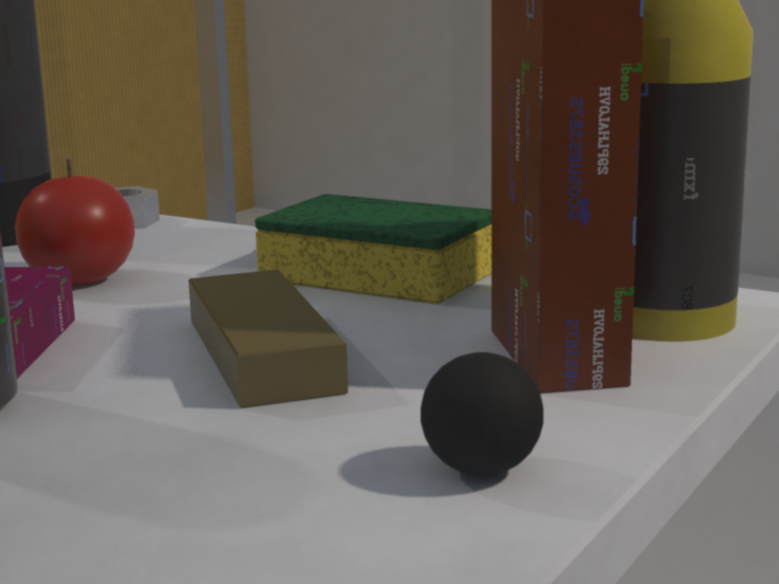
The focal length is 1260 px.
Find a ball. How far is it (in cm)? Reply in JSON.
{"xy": [482, 414], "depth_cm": 41.4}
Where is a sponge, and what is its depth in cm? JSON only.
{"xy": [377, 246], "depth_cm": 64.4}
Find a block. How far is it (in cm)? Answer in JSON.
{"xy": [267, 338], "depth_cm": 51.5}
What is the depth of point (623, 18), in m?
0.474
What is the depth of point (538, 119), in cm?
48.5
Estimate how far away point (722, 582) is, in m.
2.120
